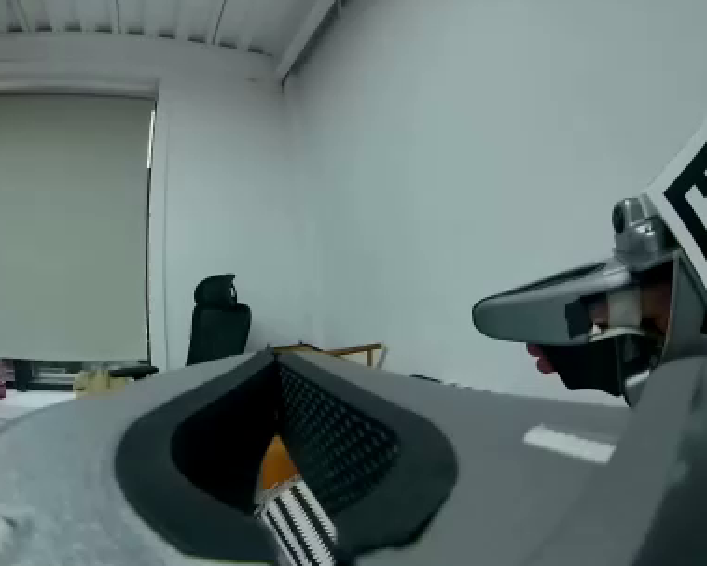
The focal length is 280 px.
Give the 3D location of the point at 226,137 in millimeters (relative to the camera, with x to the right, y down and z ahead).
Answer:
(-842, -992, 1618)

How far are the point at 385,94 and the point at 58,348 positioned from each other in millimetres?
2373

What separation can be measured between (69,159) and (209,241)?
1.128 metres

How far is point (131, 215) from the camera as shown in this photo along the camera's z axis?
1366mm

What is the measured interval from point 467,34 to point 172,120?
5.807ft

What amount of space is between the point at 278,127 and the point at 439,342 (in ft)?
5.846

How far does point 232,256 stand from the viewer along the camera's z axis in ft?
5.426

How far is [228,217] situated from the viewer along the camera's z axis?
163.6 cm

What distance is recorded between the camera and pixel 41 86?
83.4 cm

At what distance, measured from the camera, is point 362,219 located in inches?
58.53

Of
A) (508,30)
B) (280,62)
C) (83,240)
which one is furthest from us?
(280,62)

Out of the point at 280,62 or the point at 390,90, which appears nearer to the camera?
the point at 390,90

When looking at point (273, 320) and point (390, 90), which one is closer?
point (390, 90)

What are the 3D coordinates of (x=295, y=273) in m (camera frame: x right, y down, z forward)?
(-0.386, -0.057, 1.900)

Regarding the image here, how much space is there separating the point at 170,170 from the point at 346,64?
1.307 metres

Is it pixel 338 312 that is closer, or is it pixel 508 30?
pixel 508 30

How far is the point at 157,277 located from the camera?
54.70 inches

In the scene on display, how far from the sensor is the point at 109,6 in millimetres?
776

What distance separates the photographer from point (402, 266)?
4.356 ft

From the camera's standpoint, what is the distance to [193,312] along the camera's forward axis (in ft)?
4.658

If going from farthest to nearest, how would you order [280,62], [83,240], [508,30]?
1. [280,62]
2. [83,240]
3. [508,30]

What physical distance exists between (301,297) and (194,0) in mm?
2164

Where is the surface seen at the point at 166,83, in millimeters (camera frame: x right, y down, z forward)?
(-1243, -1369, 1338)
